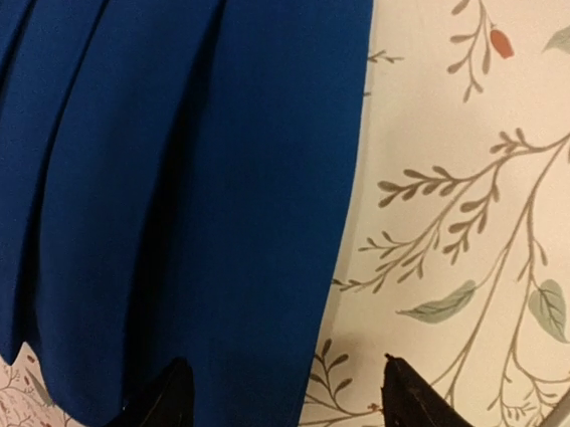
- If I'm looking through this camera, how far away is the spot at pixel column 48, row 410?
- Somewhere near 7.0 in.
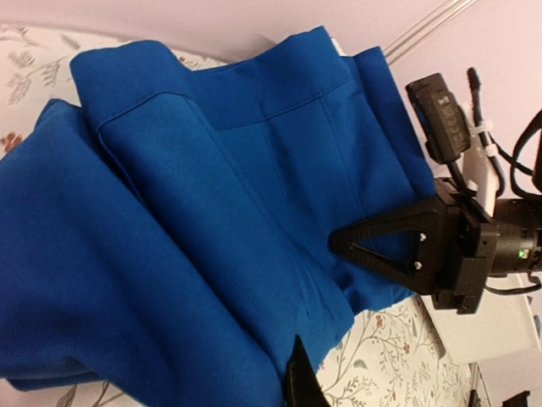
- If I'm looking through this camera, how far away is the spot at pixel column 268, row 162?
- Somewhere near 7.3 in.
